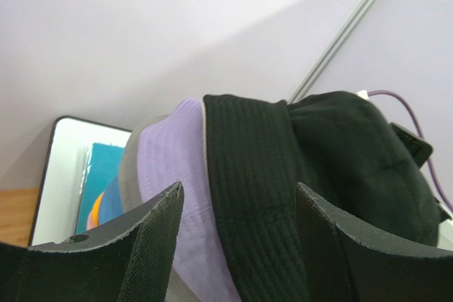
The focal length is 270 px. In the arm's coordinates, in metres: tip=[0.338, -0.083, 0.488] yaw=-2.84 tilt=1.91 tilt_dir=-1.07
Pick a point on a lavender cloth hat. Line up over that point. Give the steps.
Lavender cloth hat: at (168, 157)
Where the gripper would land: (183, 265)
Gap right in the image ≈ -0.040 m
Gap up in the image ≈ 0.056 m
Image right, in the arm's axes = (cos(yaw), sin(yaw)) = (cos(-2.84), sin(-2.84)) = (-0.955, -0.297)
Image up, in the arm's axes = (-sin(yaw), cos(yaw)) = (0.297, -0.955)
Move = gap right × image right + gap up × image up = -0.040 × (-0.955, -0.297) + 0.056 × (0.297, -0.955) = (0.055, -0.042) m
Goal = tip + move = (0.338, -0.083) + (0.055, -0.042) = (0.393, -0.125) m
Length of the move = √(0.055² + (-0.042)²) = 0.069 m
Already lined up (within 0.02 m)? 0.069 ≥ 0.02, so no
